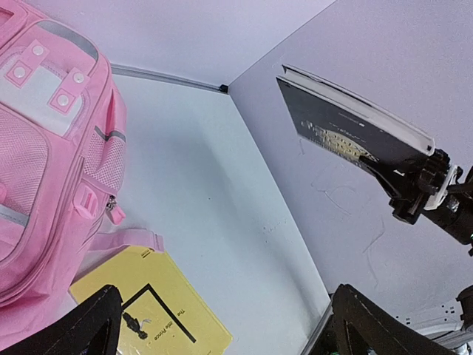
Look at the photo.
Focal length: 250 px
Horizontally in the image, is the book at [166, 318] on the left or the right of the bag at [63, 140]?
A) left B) right
Answer:
B
Hey, if I nudge the gripper 230 mm forward, are the fingertips going to end up past the bag at [63, 140]?
A) No B) Yes
Answer:
B
Would the fingertips overshoot the book at [166, 318] if the gripper advanced 200 mm?
A) No B) Yes
Answer:
B
Which vertical direction in the frame gets the bag at [63, 140] over to the book at [166, 318]?
A) up B) down
Answer:
B
